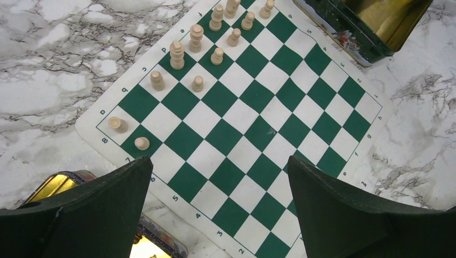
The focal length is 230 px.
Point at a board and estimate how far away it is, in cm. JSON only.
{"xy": [258, 108], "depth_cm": 32.4}
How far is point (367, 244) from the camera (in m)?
0.065
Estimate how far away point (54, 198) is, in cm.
8.1
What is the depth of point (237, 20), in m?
0.335
